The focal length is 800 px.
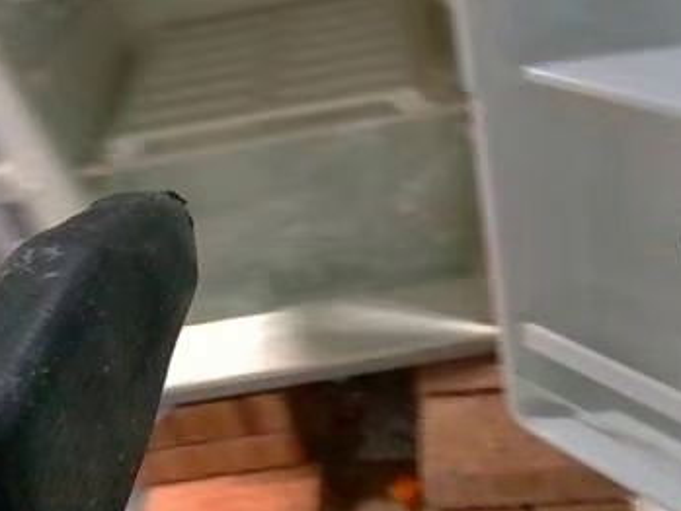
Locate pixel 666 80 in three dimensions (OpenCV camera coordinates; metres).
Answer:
(0.185, -0.099, 0.429)

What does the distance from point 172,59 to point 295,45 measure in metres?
0.14

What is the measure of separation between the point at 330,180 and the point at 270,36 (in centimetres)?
19.5

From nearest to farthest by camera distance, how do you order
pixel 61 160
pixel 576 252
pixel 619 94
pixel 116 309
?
pixel 116 309
pixel 619 94
pixel 576 252
pixel 61 160

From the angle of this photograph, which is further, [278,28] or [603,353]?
[278,28]

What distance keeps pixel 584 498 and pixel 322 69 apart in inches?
19.68

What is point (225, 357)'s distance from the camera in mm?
858

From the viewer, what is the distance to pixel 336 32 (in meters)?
0.85

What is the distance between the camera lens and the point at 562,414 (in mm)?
634

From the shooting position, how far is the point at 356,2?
0.89m

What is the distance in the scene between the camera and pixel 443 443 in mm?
796

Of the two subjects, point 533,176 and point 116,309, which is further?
point 533,176

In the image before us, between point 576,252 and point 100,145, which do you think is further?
point 100,145

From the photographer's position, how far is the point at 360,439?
3.271ft

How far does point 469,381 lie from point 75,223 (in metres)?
0.78

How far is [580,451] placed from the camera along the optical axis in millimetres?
623

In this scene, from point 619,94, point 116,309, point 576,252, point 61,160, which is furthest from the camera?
point 61,160

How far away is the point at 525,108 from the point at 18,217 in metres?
0.45

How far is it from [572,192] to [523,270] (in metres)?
0.07

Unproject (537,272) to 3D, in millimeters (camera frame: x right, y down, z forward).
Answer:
(147, 12, 584)

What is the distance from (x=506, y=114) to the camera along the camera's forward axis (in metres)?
0.49

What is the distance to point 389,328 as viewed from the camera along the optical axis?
33.43 inches

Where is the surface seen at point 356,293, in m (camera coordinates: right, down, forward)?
(0.018, 0.041, 0.884)
